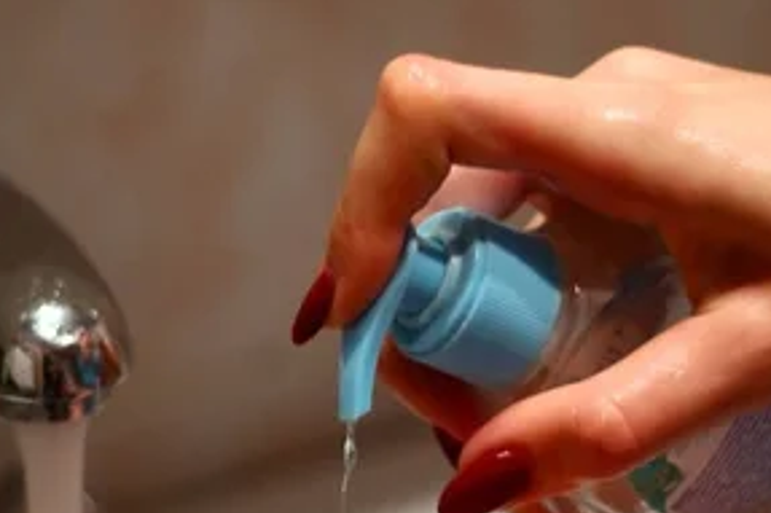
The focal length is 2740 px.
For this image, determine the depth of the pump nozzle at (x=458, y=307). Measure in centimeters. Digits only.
55.9
